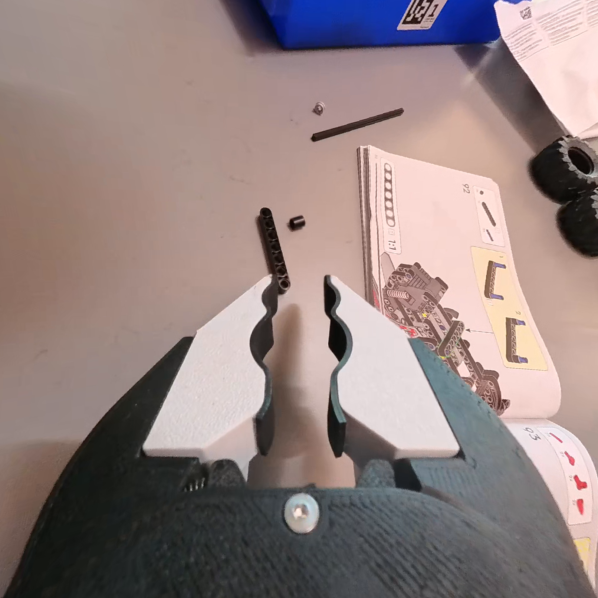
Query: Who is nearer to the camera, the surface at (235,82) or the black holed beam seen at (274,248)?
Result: the black holed beam seen at (274,248)
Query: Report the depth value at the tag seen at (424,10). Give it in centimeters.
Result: about 26.1 cm
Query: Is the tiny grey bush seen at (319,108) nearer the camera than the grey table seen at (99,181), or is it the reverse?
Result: the grey table
